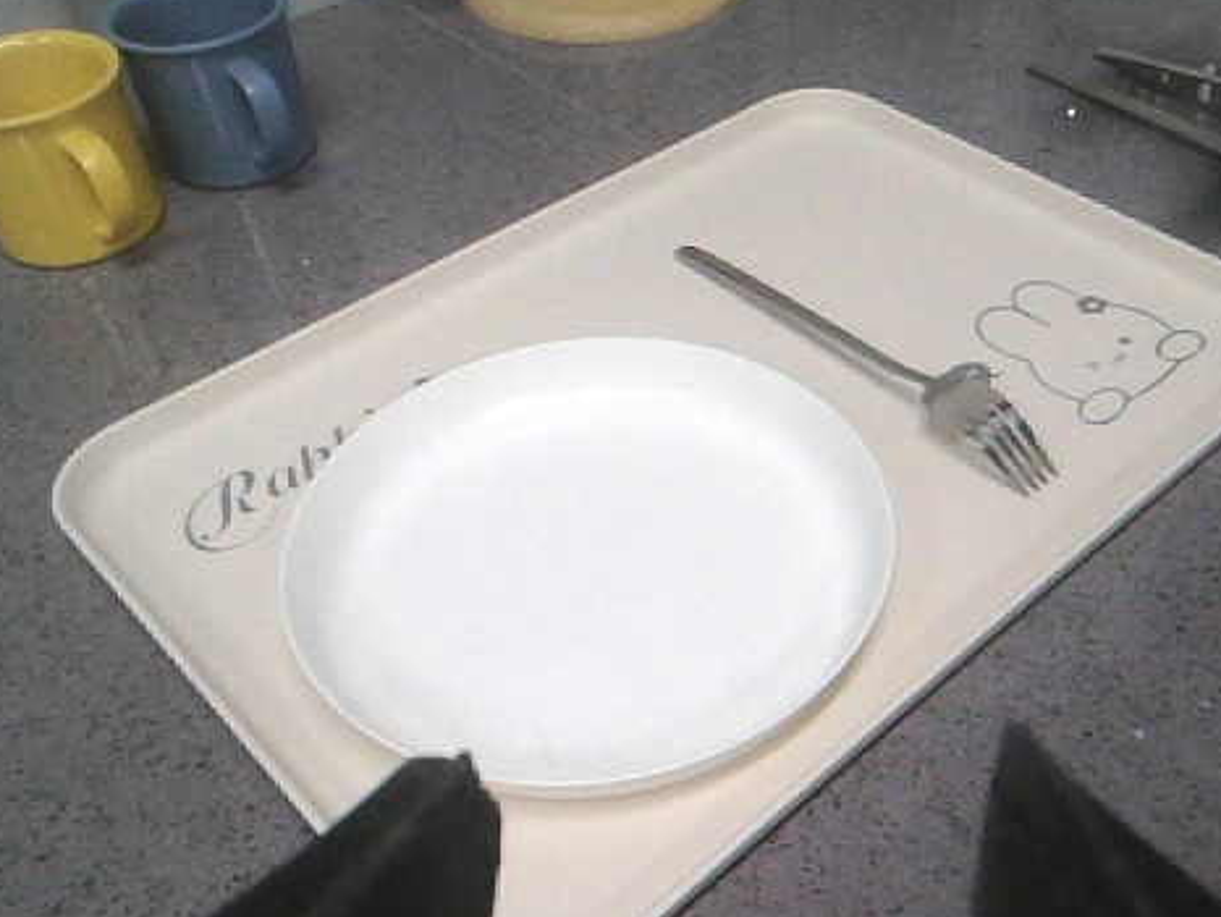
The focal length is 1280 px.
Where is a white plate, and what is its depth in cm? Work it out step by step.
Position in the image: (593, 559)
Endpoints: (284, 565), (892, 565)
Apparent size = 892 − 284 = 608 px
True size ≈ 18.2 cm
Depth = focal length × true size / apparent size = 1280 × 18.2 / 608 = 38.3 cm
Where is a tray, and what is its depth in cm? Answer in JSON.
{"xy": [1135, 344], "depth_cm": 47.3}
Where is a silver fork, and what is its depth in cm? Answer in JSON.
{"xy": [973, 415], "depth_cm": 43.2}
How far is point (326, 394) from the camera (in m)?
0.47
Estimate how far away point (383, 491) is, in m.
0.42
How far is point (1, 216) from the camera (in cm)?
51.0
